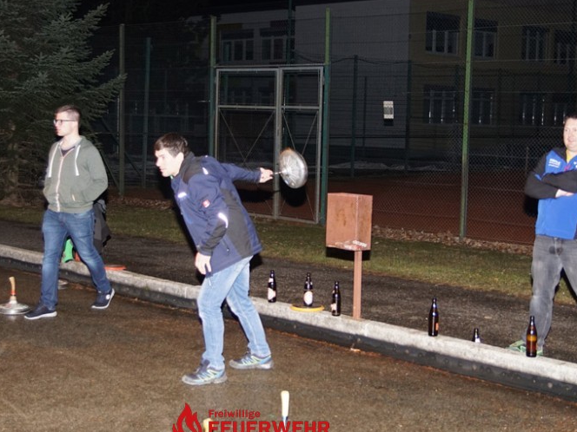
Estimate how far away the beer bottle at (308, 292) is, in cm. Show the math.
Opposite edges: (308, 272), (308, 307)
Physical span ≈ 27.9 cm
Span in pixels = 307 - 272 = 35 px
Focal length ≈ 940 px
Distance from the camera = focal length · physical span / span in pixels = 940 · 27.9 / 35 = 749.3 cm
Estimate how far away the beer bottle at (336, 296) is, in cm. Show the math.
Opposite edges: (335, 281), (335, 316)
Physical span ≈ 26.9 cm
Span in pixels = 316 - 281 = 35 px
Distance from the camera = focal length · physical span / span in pixels = 940 · 26.9 / 35 = 722.5 cm
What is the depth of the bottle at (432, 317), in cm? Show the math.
Opposite edges: (433, 297), (433, 337)
Physical span ≈ 27.9 cm
Span in pixels = 337 - 297 = 40 px
Distance from the camera = focal length · physical span / span in pixels = 940 · 27.9 / 40 = 655.6 cm
